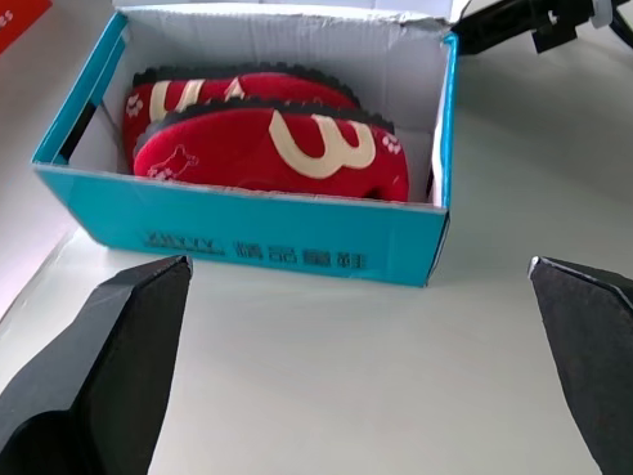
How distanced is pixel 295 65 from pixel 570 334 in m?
0.265

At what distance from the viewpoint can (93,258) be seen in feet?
1.044

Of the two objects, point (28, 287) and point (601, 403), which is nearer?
point (601, 403)

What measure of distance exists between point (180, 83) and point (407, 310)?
0.622ft

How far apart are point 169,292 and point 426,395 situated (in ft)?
0.661

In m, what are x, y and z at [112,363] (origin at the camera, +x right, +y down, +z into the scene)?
(-0.027, 0.017, 0.067)

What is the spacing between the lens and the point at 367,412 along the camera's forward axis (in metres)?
0.259

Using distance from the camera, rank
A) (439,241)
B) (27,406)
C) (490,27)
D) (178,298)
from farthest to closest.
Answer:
(490,27) > (439,241) > (178,298) > (27,406)

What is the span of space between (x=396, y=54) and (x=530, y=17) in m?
0.088

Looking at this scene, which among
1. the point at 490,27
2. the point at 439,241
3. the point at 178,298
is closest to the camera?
the point at 178,298

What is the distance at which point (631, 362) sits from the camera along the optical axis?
0.072m

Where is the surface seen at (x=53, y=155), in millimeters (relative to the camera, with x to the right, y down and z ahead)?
(-138, -43, 265)

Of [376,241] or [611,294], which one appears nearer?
[611,294]

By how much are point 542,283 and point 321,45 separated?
24.6cm

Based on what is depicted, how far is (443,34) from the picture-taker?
29.0cm

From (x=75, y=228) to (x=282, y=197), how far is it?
17.3 cm

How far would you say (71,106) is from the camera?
27.6 cm

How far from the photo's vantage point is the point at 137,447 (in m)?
0.074

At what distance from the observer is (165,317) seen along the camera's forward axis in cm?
9.0

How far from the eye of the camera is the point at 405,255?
10.37 inches

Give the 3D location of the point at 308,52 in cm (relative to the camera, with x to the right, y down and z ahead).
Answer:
(-0.5, -11.4, 31.3)

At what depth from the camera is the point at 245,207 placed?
0.250 meters

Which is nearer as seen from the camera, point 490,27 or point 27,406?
point 27,406
